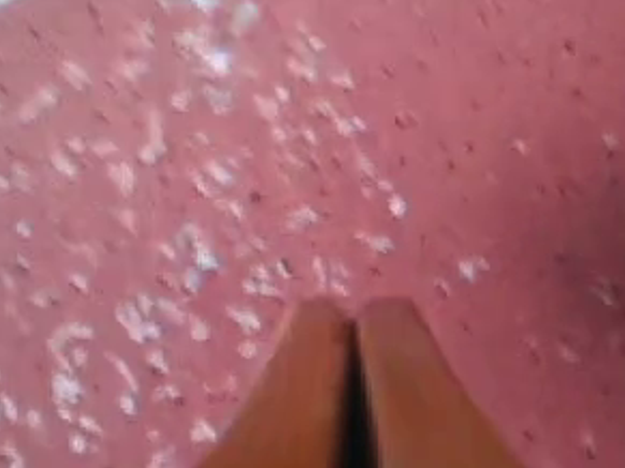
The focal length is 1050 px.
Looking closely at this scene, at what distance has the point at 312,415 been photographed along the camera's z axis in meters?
0.092

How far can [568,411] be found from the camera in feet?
0.563

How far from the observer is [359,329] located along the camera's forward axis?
108mm

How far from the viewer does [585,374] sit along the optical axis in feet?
0.564

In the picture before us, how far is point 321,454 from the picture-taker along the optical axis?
0.087 m

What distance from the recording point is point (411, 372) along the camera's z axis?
99mm

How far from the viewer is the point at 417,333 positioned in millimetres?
107
